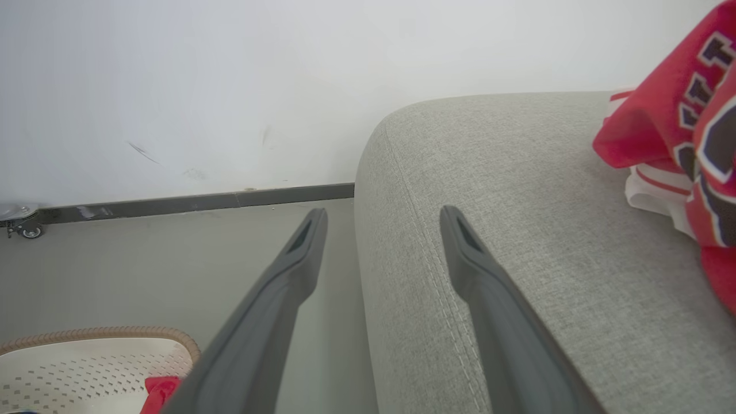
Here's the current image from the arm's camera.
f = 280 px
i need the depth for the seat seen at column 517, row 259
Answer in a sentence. The distance between the lens and the seat seen at column 517, row 259 is 188 millimeters.
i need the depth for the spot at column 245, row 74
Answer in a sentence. The distance between the lens and the spot at column 245, row 74 is 561 millimeters.
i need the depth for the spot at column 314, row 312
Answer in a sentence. The distance between the lens and the spot at column 314, row 312 is 574 millimeters.
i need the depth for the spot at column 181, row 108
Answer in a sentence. The distance between the lens and the spot at column 181, row 108 is 593 millimeters.
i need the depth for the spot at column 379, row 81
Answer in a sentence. The distance between the lens and the spot at column 379, row 81 is 604 millimeters.
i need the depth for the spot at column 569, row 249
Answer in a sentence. The distance between the lens and the spot at column 569, row 249 is 185 millimeters.
